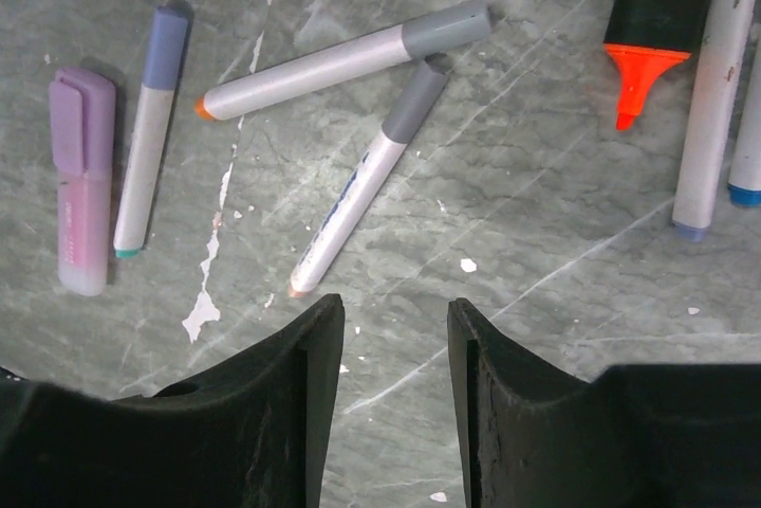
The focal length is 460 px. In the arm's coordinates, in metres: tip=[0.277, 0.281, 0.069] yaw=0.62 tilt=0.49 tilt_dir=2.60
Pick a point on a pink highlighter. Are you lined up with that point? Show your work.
Pink highlighter: pixel (82, 90)
Going straight down, the gripper lands at: (429, 238)
Offset right in the picture ≈ -0.145 m
Offset up in the picture ≈ 0.062 m
Picture right, in the arm's axes = (cos(yaw), sin(yaw)) = (cos(0.62), sin(0.62)) = (0.814, 0.581)
Picture up, in the arm's axes = (-sin(yaw), cos(yaw)) = (-0.581, 0.814)
Move = offset right · picture right + offset up · picture up = -0.145 · (0.814, 0.581) + 0.062 · (-0.581, 0.814) = (-0.154, -0.034) m
Goal = tip + move = (0.277, 0.281) + (-0.154, -0.034) = (0.123, 0.247) m
Length of the move = √((-0.154)² + (-0.034)²) = 0.158 m
Lined up (within 0.02 m)? 0.158 ≥ 0.02, so no
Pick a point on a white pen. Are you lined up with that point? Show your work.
White pen: pixel (422, 92)
Going straight down, the gripper lands at: (429, 238)
Offset right in the picture ≈ -0.002 m
Offset up in the picture ≈ 0.062 m
Picture right, in the arm's axes = (cos(yaw), sin(yaw)) = (cos(0.62), sin(0.62)) = (0.814, 0.581)
Picture up, in the arm's axes = (-sin(yaw), cos(yaw)) = (-0.581, 0.814)
Move = offset right · picture right + offset up · picture up = -0.002 · (0.814, 0.581) + 0.062 · (-0.581, 0.814) = (-0.038, 0.049) m
Goal = tip + move = (0.277, 0.281) + (-0.038, 0.049) = (0.239, 0.330) m
Length of the move = √((-0.038)² + 0.049²) = 0.062 m
Lined up (within 0.02 m)? 0.062 ≥ 0.02, so no
